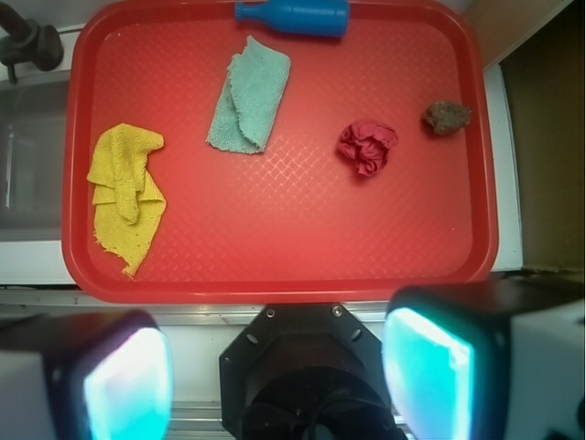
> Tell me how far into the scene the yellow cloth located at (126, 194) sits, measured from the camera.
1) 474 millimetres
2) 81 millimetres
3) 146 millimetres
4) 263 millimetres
4
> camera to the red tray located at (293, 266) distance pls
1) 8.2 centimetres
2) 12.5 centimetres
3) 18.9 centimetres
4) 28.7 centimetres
4
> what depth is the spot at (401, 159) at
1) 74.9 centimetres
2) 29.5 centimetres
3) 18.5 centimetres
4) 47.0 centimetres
2
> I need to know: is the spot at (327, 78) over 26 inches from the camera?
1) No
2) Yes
1
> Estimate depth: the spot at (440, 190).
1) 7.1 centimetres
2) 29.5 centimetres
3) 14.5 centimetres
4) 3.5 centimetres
2
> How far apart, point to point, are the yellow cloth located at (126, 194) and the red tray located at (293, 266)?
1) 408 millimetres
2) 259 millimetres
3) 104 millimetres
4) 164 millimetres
4
